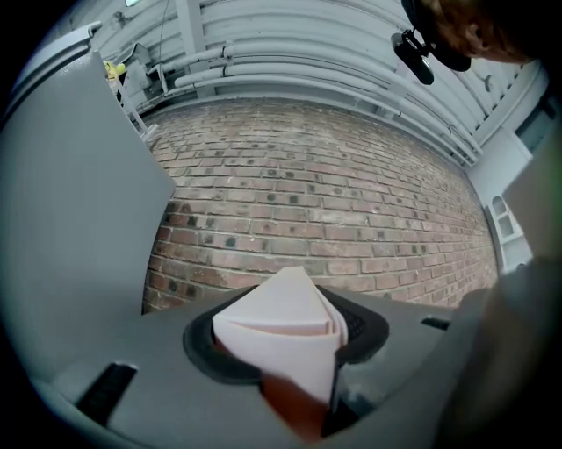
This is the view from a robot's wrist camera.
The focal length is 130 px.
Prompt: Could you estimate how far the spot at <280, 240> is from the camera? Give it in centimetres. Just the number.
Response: 41.6

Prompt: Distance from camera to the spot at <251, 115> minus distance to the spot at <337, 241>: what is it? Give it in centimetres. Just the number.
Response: 28.0

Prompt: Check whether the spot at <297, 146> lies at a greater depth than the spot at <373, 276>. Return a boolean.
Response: True

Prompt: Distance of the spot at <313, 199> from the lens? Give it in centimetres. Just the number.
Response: 48.3

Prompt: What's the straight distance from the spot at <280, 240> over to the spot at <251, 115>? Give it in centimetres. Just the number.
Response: 83.1

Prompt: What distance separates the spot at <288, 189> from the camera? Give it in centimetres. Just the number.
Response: 49.1

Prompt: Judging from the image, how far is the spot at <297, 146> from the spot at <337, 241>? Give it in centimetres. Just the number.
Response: 48.1

